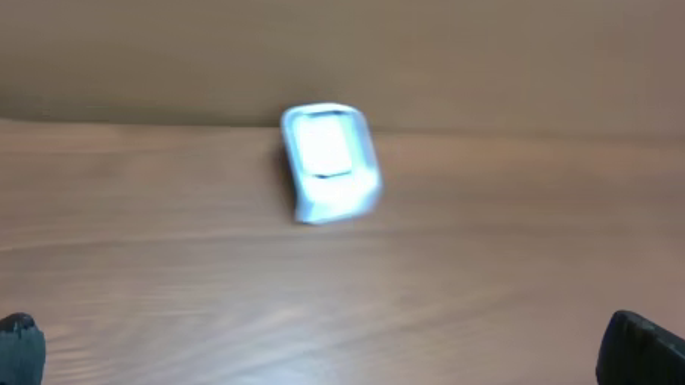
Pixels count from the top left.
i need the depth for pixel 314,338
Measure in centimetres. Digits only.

54

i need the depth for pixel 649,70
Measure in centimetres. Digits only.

72

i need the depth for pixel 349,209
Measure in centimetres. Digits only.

61

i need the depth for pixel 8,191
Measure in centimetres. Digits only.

52

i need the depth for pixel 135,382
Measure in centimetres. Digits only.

46

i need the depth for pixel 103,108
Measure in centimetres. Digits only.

60

